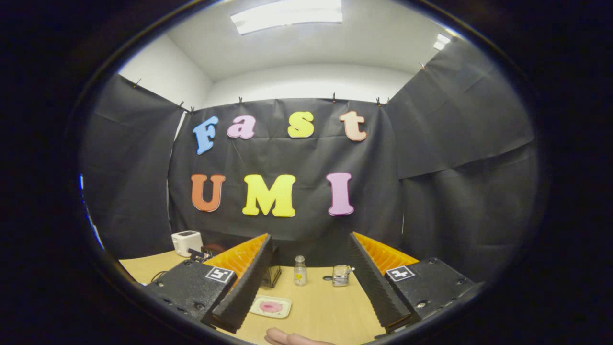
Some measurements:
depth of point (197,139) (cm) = 101.4
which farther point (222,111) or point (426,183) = point (222,111)
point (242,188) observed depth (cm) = 93.0
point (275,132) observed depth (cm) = 103.2
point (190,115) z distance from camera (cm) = 106.8
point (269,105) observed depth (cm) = 108.1
